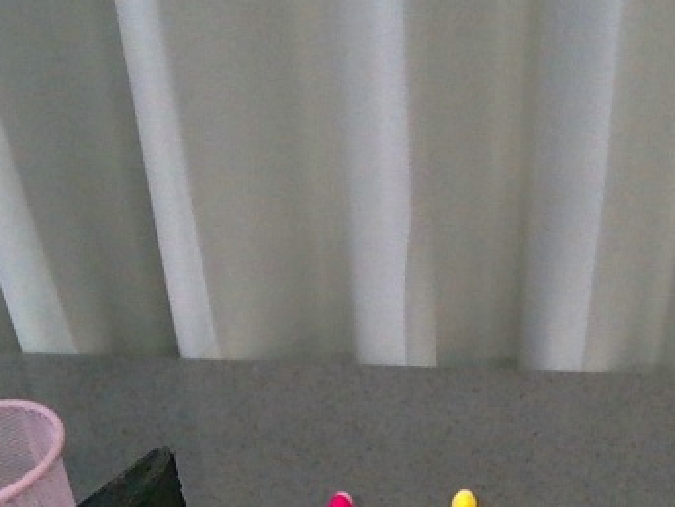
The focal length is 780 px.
Taking 40 centimetres as the threshold, is the surface at (572,183) beyond it from the camera? Yep.
Depth to the surface at (57,89), please. Answer in centimetres. Tell me briefly. Its depth is about 61.8 centimetres.
How far from the camera would you say the surface at (87,267) is? Answer in centimetres. Tell me briefly. About 67.9 centimetres from the camera.
